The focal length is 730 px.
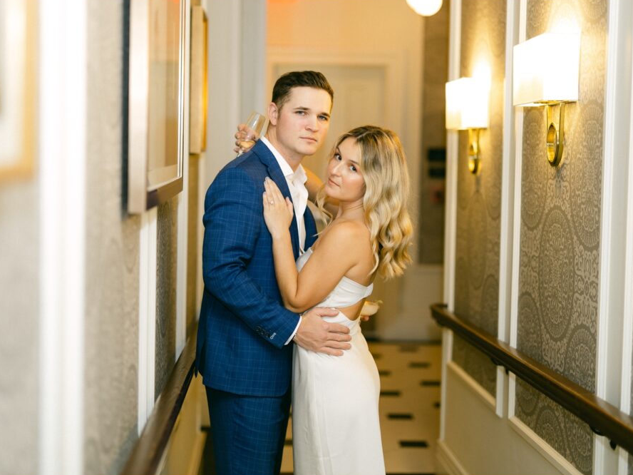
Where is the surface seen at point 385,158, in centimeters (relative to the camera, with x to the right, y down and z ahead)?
(22, -26, 239)

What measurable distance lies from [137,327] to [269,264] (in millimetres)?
622

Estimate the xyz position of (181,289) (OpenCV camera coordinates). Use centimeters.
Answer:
(-55, 21, 295)

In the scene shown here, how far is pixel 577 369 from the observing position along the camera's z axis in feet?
7.91

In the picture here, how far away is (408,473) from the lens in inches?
157

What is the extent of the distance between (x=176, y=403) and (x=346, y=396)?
1.86 feet

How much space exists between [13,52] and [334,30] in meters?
5.86

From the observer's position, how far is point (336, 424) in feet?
7.61

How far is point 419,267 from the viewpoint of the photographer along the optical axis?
703 cm

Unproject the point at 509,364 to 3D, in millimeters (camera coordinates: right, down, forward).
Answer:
(753, 494, 2867)

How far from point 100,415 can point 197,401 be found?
2.75 meters

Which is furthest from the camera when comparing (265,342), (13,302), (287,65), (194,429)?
(287,65)

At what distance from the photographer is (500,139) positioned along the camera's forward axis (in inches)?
127

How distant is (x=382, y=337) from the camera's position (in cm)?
715

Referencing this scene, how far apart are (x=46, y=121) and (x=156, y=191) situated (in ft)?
1.74

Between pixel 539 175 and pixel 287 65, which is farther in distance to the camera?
pixel 287 65

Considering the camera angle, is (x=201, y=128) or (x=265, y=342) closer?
(x=265, y=342)

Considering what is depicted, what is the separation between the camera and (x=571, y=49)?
7.71 ft

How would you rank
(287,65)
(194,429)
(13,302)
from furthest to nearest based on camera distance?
(287,65), (194,429), (13,302)

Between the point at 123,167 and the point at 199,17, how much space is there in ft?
6.12

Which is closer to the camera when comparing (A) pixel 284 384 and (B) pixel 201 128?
(A) pixel 284 384

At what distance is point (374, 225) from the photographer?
240 centimetres

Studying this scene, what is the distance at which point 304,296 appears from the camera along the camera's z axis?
7.59 feet
